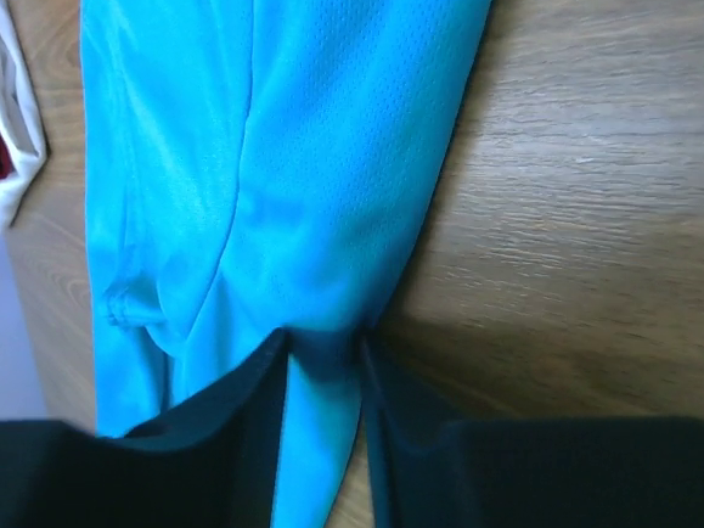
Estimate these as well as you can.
depth to the surface at [69, 307] ... 40.9 cm
the surface at [105, 211] distance from viewpoint ... 24.5 cm
camera-to-surface at [547, 24] distance ... 9.5 cm
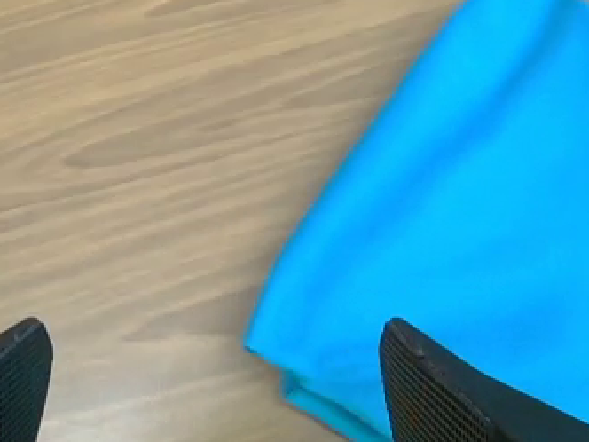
depth to the surface at [309, 91] ... 36.3 cm
the surface at [540, 123] distance from viewpoint ... 35.0 cm
camera-to-surface at [102, 146] distance ... 34.5 cm
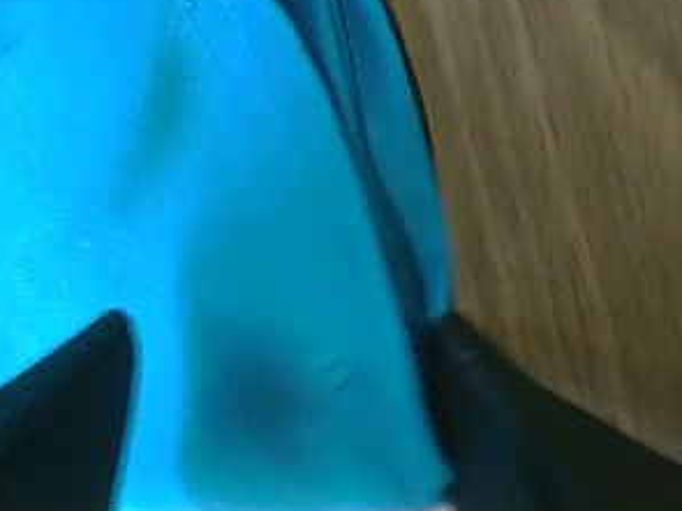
depth to the surface at [616, 26] ... 13.3 cm
the surface at [629, 359] distance from viewpoint ... 14.4 cm
camera-to-surface at [167, 169] distance ... 15.5 cm
